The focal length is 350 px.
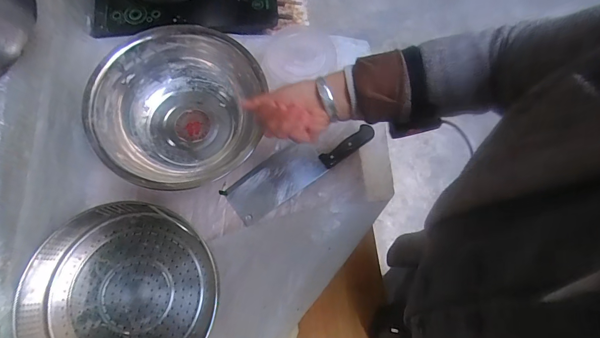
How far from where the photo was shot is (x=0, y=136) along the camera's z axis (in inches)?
16.76

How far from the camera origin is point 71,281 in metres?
0.480

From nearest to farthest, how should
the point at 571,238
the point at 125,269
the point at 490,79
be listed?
the point at 571,238 < the point at 490,79 < the point at 125,269

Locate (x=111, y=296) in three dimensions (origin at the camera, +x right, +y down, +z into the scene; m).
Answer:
(-0.257, 0.173, 0.480)

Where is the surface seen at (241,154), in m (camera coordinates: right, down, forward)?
(-0.092, -0.023, 0.559)

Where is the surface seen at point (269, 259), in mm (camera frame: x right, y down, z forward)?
(-44, 129, 506)

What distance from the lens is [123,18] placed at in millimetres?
683

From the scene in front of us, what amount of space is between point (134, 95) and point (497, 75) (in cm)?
57.0

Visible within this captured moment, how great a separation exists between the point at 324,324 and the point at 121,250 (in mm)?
326

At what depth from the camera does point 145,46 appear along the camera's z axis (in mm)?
607

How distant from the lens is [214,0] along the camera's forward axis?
2.407 ft

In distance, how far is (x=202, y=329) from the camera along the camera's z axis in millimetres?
478

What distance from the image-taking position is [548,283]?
20.0 cm

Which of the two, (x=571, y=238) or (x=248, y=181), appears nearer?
(x=571, y=238)

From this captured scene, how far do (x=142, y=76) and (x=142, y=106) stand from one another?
0.053 metres

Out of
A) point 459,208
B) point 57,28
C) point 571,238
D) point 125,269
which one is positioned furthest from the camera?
point 57,28

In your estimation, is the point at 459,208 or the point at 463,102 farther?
the point at 463,102

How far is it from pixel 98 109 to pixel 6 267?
257 millimetres

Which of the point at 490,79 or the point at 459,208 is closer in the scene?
the point at 459,208

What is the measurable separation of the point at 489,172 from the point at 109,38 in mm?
689

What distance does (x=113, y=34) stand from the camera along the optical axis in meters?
0.673

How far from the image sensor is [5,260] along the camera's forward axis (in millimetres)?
404

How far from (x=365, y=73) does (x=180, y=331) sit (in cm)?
41.4
